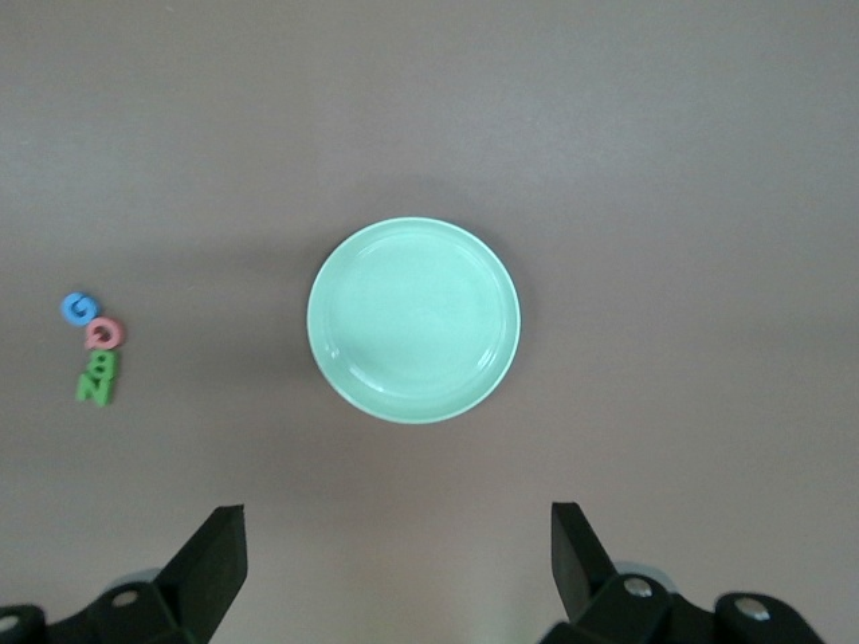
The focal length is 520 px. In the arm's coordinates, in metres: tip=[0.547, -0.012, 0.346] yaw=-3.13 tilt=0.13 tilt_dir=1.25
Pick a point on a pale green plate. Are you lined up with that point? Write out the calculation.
Pale green plate: pixel (412, 309)
Spot straight below the gripper: (432, 300)
Gap right in the image ≈ -0.019 m
Gap up in the image ≈ -0.009 m
Image right, in the arm's axes = (cos(yaw), sin(yaw)) = (cos(-3.13), sin(-3.13)) = (-1.000, -0.012)
Image up, in the arm's axes = (-sin(yaw), cos(yaw)) = (0.012, -1.000)
Move = gap right × image right + gap up × image up = -0.019 × (-1.000, -0.012) + (-0.009) × (0.012, -1.000) = (0.019, 0.009) m
Target = tip + move = (0.547, -0.012) + (0.019, 0.009) = (0.566, -0.003) m
Length of the move = √(0.019² + 0.009²) = 0.021 m
Lined up (within 0.02 m)? 0.021 ≥ 0.02, so no
